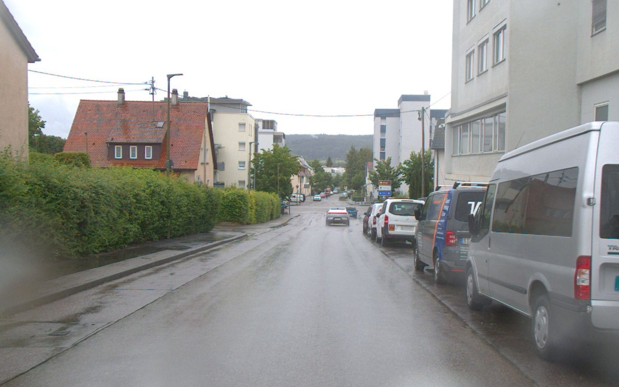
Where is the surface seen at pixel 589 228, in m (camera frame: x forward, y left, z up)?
(5.69, -2.51, -0.30)

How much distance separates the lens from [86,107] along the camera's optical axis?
53.0m

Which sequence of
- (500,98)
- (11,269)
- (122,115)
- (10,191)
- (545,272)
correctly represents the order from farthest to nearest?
1. (122,115)
2. (500,98)
3. (11,269)
4. (10,191)
5. (545,272)

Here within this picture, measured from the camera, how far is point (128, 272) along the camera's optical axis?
1373 cm

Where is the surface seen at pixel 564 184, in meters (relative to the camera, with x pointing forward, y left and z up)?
(5.89, -2.37, 0.08)

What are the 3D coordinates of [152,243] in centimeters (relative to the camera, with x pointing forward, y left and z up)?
(2220, 544, -163)

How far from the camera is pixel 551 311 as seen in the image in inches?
253

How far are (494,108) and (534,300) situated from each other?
25.9 meters

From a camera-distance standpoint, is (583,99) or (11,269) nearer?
(11,269)

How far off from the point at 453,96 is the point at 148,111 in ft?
83.2

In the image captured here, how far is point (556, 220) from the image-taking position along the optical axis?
230 inches

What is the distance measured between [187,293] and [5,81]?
13.2 meters

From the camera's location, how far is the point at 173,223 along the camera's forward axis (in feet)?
81.1

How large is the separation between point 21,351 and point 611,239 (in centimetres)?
596

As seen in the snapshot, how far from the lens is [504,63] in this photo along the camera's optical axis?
3036 cm

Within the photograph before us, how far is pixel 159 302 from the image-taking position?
33.3ft

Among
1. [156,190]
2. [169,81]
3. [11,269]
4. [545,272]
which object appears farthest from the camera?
[169,81]

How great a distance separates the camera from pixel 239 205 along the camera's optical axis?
1851 inches

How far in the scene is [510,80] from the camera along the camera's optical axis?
27650mm

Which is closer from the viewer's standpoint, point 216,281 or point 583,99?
point 216,281

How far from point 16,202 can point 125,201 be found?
20.8ft

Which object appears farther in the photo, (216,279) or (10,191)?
(216,279)

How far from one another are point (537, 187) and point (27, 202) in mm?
10291
